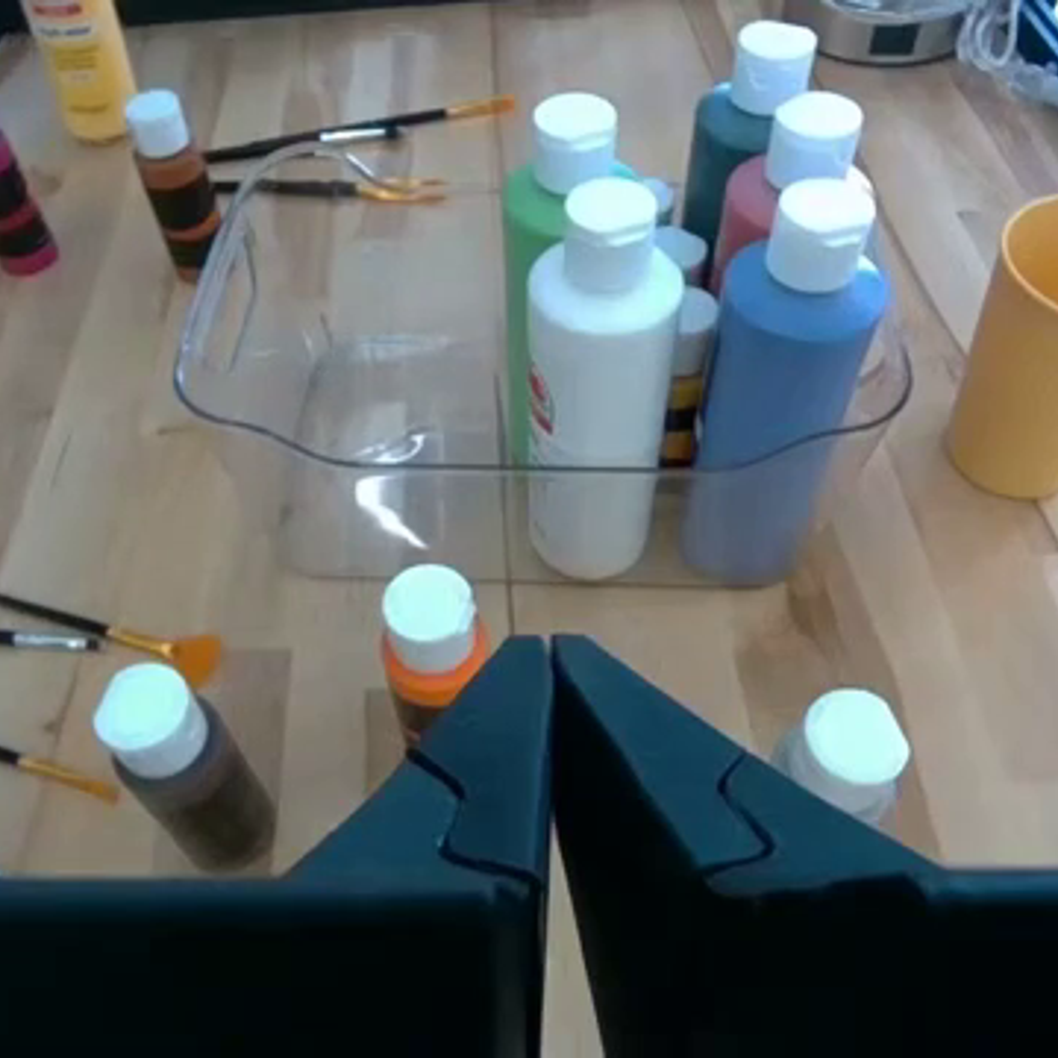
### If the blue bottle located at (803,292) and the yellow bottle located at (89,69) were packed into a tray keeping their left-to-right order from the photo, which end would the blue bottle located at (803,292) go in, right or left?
Right

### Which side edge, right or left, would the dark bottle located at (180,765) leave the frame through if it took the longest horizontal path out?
Right

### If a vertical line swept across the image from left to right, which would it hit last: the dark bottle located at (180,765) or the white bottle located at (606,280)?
The white bottle

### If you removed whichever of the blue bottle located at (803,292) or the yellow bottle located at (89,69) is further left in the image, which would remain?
The blue bottle

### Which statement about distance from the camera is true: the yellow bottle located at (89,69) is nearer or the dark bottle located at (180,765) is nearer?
The dark bottle is nearer

